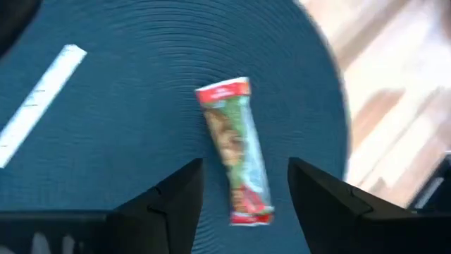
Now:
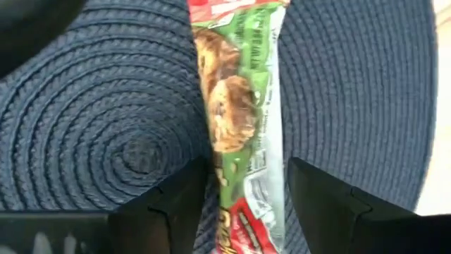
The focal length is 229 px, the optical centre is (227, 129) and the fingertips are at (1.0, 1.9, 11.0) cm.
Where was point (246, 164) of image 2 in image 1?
[242, 166]
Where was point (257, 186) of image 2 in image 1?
[251, 176]
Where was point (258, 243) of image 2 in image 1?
[256, 202]
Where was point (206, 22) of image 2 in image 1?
[209, 103]
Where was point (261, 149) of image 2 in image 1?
[249, 157]
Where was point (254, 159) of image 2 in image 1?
[246, 163]
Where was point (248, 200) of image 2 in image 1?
[247, 183]
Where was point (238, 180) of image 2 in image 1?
[239, 175]
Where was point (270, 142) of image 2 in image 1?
[252, 154]
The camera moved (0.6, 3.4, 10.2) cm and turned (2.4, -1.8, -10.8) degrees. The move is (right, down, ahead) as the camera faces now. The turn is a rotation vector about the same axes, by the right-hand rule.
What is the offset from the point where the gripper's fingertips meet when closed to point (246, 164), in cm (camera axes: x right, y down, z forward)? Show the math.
In image 1: (242, 166)
Lens distortion: small, but the parallax is too slight for a reliable depth
Estimated depth ≈ 9.3 cm
Right of the camera = (x - centre x) × depth / focal length = (246 - 227) × 9.3 / 229 = 0.8 cm
Down from the camera = (y - centre y) × depth / focal length = (164 - 129) × 9.3 / 229 = 1.4 cm
From the fingertips = (right, down, depth) - fingertips = (0.8, 1.4, 9.3) - (1.0, 1.9, 11.0) = (-0.2, -0.5, -1.7) cm
Is that point where the fingertips would close? maybe
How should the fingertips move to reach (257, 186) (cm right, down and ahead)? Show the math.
In image 1: (251, 176)
Lens distortion: small
With the camera's turn undone = (251, 176) rotated by (-2.4, 1.8, 10.8) degrees = (248, 191)
Shift in x = 248 - 257 = -9 px, too small to triangulate
Estimated depth ≈ 9.5 cm
Right of the camera = (x - centre x) × depth / focal length = (257 - 227) × 9.5 / 229 = 1.2 cm
Down from the camera = (y - centre y) × depth / focal length = (186 - 129) × 9.5 / 229 = 2.4 cm
From the fingertips = (right, down, depth) - fingertips = (1.2, 2.4, 9.5) - (1.0, 1.9, 11.0) = (0.2, 0.5, -1.5) cm
Is that point where the fingertips would close? yes
